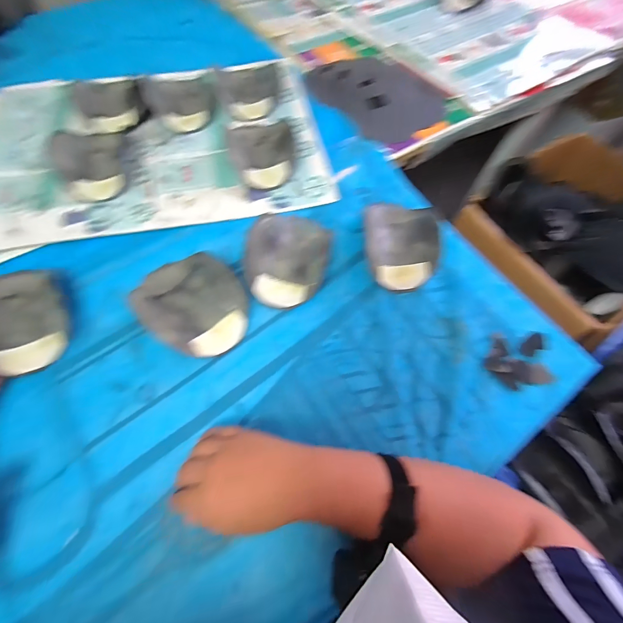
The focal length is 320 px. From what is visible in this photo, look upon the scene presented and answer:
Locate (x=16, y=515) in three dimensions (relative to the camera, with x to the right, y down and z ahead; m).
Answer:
(-0.290, 0.200, 0.312)

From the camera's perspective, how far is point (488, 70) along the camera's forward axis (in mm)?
681

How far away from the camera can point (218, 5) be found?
0.770 m

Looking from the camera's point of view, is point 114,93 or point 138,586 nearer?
point 138,586

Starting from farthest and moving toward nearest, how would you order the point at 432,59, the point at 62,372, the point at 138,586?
1. the point at 432,59
2. the point at 62,372
3. the point at 138,586

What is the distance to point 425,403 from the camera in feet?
1.190

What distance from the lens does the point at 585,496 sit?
514mm

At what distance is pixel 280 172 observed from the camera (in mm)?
508

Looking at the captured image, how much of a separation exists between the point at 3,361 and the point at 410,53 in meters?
0.914

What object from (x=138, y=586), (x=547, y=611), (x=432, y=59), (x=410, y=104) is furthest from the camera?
(x=432, y=59)

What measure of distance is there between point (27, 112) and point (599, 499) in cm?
116.8

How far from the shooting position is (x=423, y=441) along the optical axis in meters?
0.346

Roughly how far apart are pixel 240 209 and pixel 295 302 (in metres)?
0.181

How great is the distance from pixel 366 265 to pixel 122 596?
1.395 ft

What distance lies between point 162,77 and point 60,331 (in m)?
0.497

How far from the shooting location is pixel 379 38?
2.448 ft

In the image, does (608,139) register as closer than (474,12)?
No

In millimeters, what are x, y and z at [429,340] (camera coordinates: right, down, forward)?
(149, 36, 400)

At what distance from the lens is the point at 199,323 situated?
38.0 cm

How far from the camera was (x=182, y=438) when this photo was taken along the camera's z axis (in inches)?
13.27

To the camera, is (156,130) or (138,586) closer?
(138,586)

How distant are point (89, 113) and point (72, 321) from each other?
0.417m

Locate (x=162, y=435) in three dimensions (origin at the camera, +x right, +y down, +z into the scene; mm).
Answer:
(-159, 132, 339)
